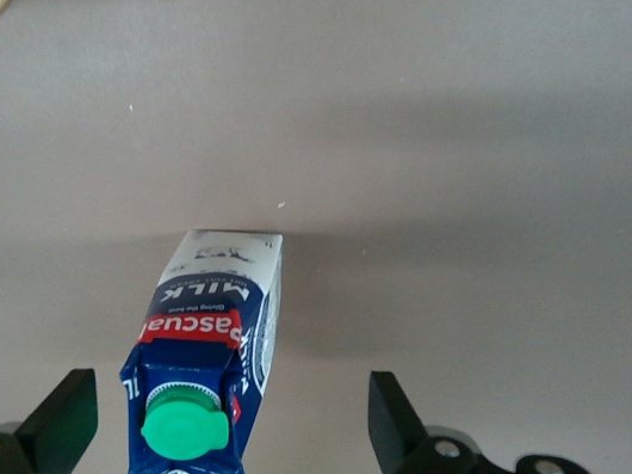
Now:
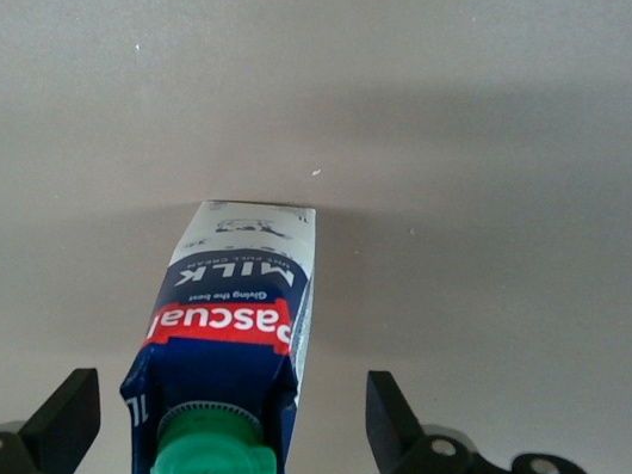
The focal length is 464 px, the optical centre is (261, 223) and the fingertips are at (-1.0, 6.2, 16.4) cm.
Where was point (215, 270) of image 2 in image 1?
[189, 289]
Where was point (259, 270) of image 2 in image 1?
[222, 288]
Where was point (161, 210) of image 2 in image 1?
[153, 239]
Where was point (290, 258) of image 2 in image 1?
[248, 278]
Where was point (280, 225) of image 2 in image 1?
[247, 251]
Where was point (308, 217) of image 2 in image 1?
[273, 243]
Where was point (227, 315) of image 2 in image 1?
[194, 322]
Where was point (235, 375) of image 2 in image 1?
[199, 363]
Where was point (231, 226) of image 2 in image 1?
[207, 253]
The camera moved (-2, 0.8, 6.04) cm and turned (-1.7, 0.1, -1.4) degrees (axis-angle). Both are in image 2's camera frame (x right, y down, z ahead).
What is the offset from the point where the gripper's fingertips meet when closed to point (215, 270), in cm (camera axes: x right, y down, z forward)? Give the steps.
Match in image 1: (189, 289)
Lens distortion: small
With the camera's turn undone = (189, 289) rotated by (1.7, -0.1, 1.4) degrees = (187, 273)
Disparity in x = 187 - 215 = -28 px
Pixels from centre = 187 - 261 = -74 px
Depth = (focal length * move right - pixels from centre * move ahead) / disparity = (464 * (-2) - (-74) * 6.04) / (-28) = (-928 - (-446.96)) / (-28) = -481.04 / (-28) = 17.2 cm
Right of the camera = (x - centre x) * depth / focal length = (215 - 261) * 17.2 / 464 = -1.7 cm
Down from the camera = (y - centre y) * depth / focal length = (270 - 223) * 17.2 / 464 = 1.7 cm
From the fingertips = (right, down, depth) - fingertips = (-1.7, 1.7, 17.2) - (-1.0, 6.2, 16.4) = (-0.7, -4.5, 0.8) cm
Would the fingertips close on that exact spot? no
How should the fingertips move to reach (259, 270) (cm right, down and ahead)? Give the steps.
Match in image 1: (222, 288)
Lens distortion: small
With the camera's turn undone = (222, 288) rotated by (1.7, -0.1, 1.4) degrees = (220, 273)
Disparity in x = 220 - 259 = -39 px
Pixels from centre = 220 - 261 = -41 px
Depth = (focal length * move right - pixels from centre * move ahead) / disparity = (464 * (-2) - (-41) * 6.04) / (-39) = (-928 - (-247.64)) / (-39) = -680.36 / (-39) = 17.4 cm
Right of the camera = (x - centre x) * depth / focal length = (259 - 261) * 17.4 / 464 = -0.1 cm
Down from the camera = (y - centre y) * depth / focal length = (270 - 223) * 17.4 / 464 = 1.8 cm
From the fingertips = (right, down, depth) - fingertips = (-0.1, 1.8, 17.4) - (-1.0, 6.2, 16.4) = (0.9, -4.4, 1.0) cm
Would the fingertips close on that exact spot? no
